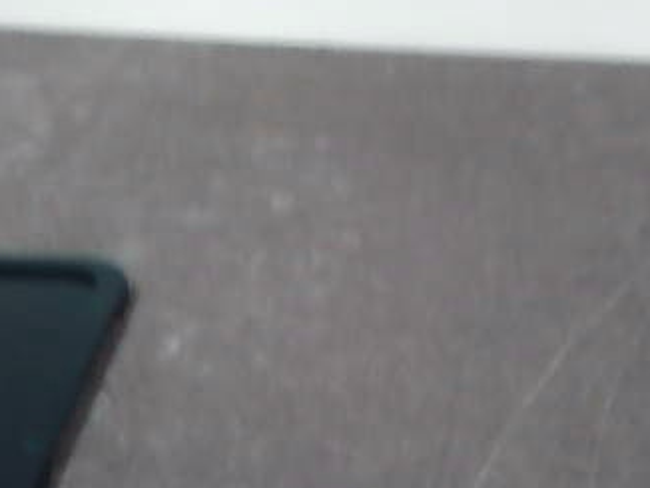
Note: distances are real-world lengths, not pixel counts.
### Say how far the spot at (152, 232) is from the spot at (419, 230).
approximately 13 centimeters

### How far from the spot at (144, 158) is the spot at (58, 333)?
approximately 17 centimeters

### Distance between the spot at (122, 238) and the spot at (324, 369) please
approximately 14 centimeters

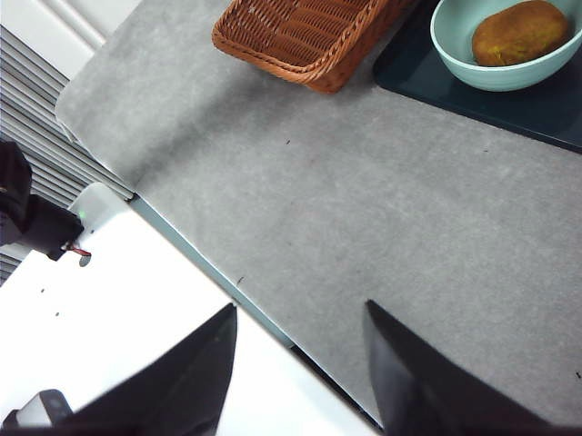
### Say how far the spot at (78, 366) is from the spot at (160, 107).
approximately 34 centimeters

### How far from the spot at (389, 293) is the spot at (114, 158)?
approximately 43 centimeters

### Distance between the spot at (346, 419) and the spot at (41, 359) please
approximately 36 centimeters

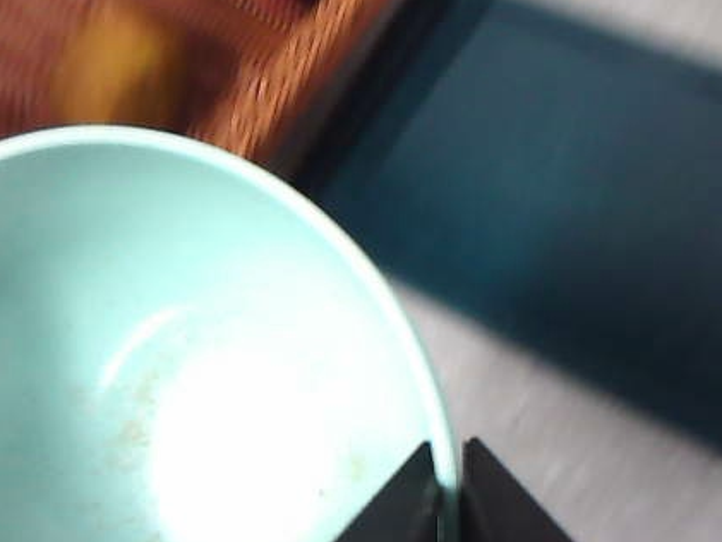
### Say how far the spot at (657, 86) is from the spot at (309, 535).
approximately 27 centimeters

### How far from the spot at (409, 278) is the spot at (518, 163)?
approximately 7 centimeters

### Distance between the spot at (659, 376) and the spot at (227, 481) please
approximately 20 centimeters

